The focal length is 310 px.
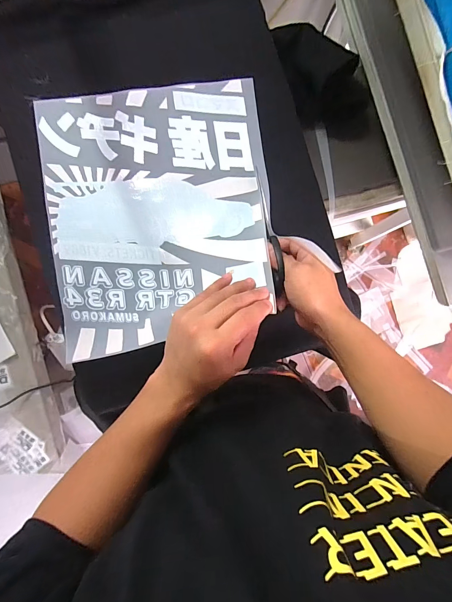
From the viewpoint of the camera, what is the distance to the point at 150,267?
1.428 feet

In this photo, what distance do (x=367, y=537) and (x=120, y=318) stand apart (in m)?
0.35

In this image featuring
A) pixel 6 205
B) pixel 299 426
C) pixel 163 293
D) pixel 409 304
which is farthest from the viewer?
pixel 409 304

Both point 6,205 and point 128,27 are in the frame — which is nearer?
point 128,27

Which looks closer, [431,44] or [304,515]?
[304,515]

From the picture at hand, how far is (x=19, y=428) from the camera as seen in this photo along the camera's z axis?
543 millimetres

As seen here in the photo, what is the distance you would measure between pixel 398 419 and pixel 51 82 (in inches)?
24.17

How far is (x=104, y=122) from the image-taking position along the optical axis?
0.45m

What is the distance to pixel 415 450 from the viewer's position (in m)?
0.30

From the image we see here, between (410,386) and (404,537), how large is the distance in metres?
0.16

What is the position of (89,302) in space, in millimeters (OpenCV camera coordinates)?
(-189, 2, 434)

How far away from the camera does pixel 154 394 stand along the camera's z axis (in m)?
0.32

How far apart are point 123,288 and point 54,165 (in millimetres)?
199

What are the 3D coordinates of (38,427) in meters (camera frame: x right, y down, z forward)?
(-0.323, 0.218, 0.542)

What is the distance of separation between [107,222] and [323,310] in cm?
31.6

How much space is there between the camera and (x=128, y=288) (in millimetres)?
434

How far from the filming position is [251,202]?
42.9cm

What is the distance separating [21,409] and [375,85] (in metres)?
0.79

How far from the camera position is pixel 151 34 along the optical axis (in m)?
0.46

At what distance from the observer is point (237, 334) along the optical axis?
293 mm

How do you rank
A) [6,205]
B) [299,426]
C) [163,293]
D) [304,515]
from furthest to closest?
1. [6,205]
2. [163,293]
3. [299,426]
4. [304,515]

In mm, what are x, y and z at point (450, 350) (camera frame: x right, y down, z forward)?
(953, 207, 1322)

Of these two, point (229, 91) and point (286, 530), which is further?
point (229, 91)
